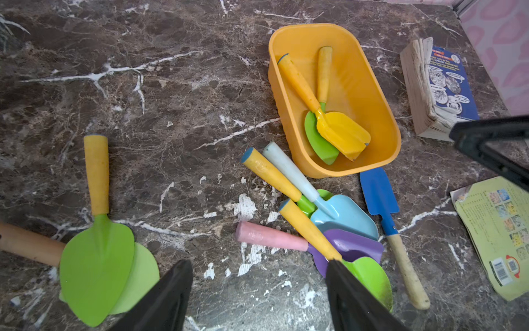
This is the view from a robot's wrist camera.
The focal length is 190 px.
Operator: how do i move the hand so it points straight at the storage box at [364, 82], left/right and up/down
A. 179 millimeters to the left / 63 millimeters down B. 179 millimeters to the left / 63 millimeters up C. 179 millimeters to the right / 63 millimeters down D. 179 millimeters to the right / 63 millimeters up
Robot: D.
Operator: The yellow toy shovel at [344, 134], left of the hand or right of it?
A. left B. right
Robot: B.
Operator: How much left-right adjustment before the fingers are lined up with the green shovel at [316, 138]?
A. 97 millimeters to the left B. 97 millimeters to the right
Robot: B.
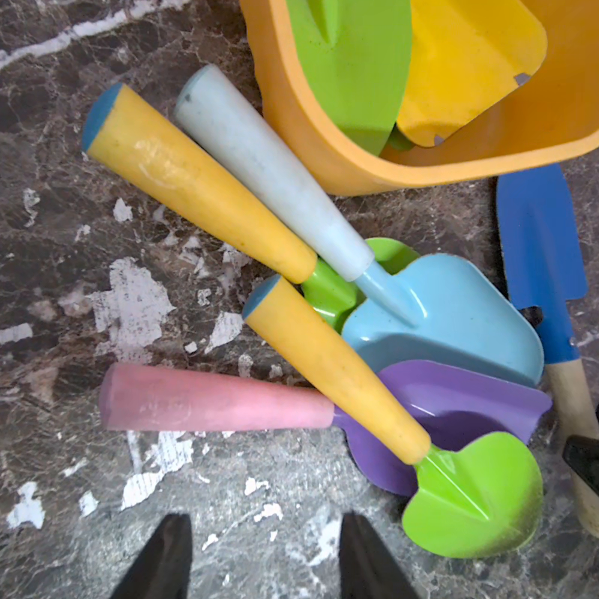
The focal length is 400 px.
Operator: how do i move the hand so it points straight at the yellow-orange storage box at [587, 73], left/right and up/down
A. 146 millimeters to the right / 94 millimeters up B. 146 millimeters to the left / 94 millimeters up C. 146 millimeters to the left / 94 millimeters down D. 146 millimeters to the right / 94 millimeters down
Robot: A.
